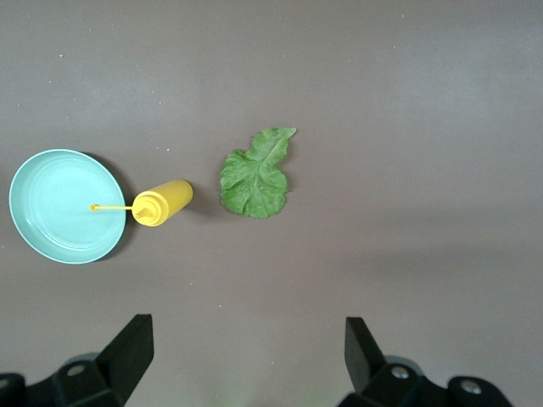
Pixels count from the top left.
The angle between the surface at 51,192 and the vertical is 88 degrees.
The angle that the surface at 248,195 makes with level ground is 9 degrees.
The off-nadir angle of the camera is 11 degrees.
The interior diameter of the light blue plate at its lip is 185 mm.
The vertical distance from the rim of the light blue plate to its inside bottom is 18 mm.
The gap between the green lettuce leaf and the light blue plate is 164 mm.
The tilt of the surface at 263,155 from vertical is 75 degrees.
